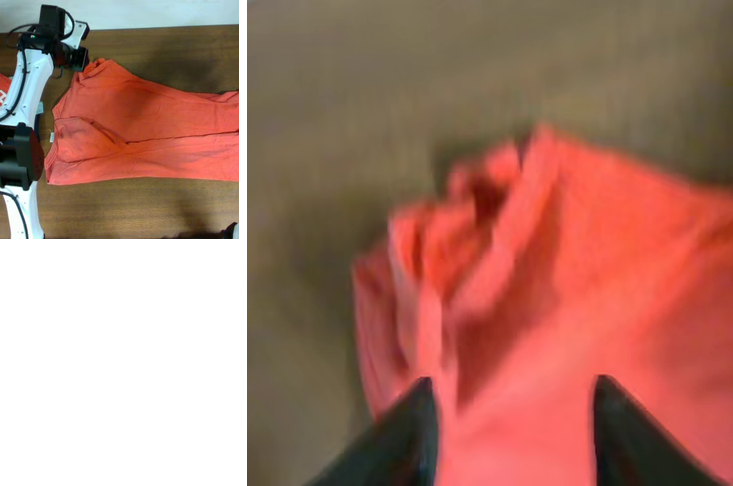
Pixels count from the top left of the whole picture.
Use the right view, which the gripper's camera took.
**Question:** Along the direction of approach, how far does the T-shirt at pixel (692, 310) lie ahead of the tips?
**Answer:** Still 0.144 m.

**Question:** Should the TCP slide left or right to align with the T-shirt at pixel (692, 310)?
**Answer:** Looks like right.

